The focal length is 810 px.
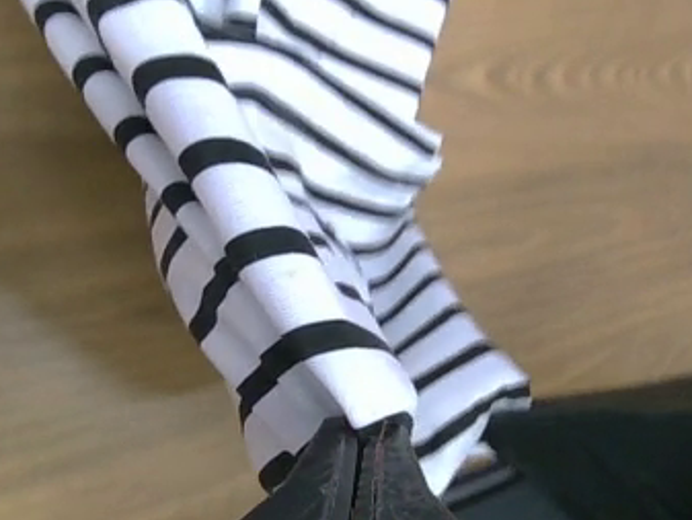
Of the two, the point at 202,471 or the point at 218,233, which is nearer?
the point at 218,233

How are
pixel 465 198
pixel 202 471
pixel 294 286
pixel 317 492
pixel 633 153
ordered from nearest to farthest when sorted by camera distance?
1. pixel 317 492
2. pixel 294 286
3. pixel 202 471
4. pixel 465 198
5. pixel 633 153

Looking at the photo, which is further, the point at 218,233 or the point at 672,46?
the point at 672,46

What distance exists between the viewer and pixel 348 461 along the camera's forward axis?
117 mm

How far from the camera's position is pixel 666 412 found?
0.705ft

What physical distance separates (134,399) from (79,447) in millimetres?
24

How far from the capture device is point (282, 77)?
28.5 cm

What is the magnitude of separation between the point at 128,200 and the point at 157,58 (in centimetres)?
8.4

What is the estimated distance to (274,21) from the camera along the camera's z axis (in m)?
0.28

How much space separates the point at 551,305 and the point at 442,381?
17.9 centimetres

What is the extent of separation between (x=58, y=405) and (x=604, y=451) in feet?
0.58

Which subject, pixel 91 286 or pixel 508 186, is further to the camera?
pixel 508 186

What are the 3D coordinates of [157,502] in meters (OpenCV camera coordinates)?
(-0.071, 0.091, 0.297)

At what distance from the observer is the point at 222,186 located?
0.613ft

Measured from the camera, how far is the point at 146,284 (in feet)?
0.93

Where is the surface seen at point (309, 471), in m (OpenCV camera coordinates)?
(-0.005, 0.030, 0.112)

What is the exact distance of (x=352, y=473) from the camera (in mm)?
112

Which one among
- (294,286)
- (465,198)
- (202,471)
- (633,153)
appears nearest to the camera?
(294,286)

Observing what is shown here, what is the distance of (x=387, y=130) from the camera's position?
0.32 meters

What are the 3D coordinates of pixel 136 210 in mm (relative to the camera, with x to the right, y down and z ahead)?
(-70, -16, 278)

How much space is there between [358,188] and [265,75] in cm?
5.7

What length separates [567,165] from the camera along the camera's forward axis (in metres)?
0.40

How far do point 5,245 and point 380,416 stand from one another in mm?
163
